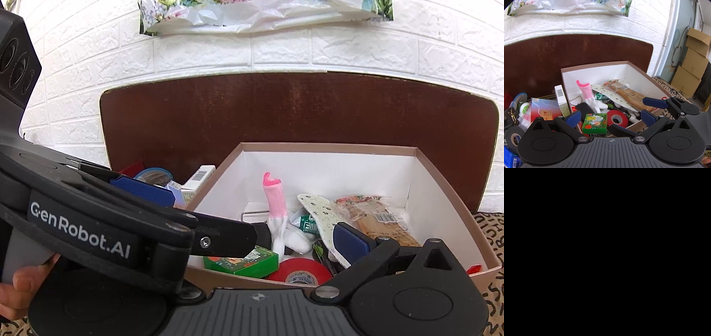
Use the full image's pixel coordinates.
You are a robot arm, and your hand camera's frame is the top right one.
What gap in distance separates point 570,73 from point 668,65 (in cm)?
91.4

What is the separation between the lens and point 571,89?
356 millimetres

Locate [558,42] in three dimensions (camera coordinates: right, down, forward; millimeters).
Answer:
(-167, -145, 246)

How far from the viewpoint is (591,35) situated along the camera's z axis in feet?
0.968

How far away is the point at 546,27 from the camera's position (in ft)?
0.691

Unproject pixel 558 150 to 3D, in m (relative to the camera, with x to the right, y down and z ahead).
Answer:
(-0.033, 0.039, 0.044)

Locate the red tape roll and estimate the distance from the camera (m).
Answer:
(617,118), 0.297 m

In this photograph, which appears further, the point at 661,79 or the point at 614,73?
the point at 661,79

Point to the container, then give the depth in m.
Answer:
(594,64), 0.356 m

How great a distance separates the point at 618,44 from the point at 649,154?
1.310 feet

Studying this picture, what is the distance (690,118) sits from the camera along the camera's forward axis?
111mm

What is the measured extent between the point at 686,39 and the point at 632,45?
103.2 cm

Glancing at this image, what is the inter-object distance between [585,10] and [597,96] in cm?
31.5

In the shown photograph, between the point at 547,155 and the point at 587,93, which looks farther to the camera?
the point at 587,93

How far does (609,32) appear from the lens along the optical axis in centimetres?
35.8

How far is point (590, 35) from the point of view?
0.293 meters

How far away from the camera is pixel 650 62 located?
66.1 cm

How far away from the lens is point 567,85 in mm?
334

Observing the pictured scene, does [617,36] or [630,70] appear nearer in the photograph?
[617,36]
